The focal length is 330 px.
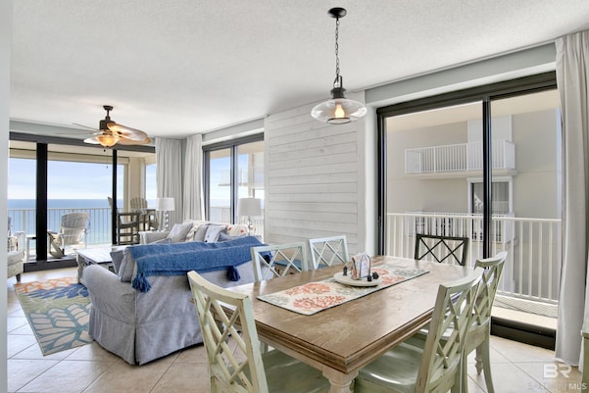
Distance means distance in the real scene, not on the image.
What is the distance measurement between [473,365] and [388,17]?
271cm

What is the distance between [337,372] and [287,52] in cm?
256

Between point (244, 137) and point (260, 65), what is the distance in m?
2.98

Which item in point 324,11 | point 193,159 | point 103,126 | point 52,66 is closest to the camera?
point 324,11

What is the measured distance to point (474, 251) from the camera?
16.9ft

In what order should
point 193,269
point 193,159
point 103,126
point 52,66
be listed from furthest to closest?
point 193,159 > point 103,126 > point 52,66 > point 193,269

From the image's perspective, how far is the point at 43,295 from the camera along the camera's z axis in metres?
4.29

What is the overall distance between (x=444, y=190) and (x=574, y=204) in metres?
3.15

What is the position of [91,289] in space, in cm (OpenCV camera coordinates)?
(-179, 82, 290)

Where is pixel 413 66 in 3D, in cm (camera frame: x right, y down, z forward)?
(114, -126, 318)

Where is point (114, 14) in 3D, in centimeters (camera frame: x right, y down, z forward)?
(-124, -126, 227)

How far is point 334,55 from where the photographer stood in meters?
2.94

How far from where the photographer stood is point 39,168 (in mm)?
5875

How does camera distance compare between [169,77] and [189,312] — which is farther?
[169,77]

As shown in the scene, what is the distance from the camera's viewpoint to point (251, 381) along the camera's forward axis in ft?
4.30

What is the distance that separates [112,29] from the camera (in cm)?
249

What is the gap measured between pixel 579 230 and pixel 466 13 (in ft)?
5.92

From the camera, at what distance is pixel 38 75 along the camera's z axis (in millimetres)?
3451

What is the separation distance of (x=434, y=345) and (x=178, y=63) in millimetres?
3072

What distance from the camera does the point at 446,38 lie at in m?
2.61

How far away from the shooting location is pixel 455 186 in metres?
5.47

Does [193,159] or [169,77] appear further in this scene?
[193,159]

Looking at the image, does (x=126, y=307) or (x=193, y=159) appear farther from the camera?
(x=193, y=159)
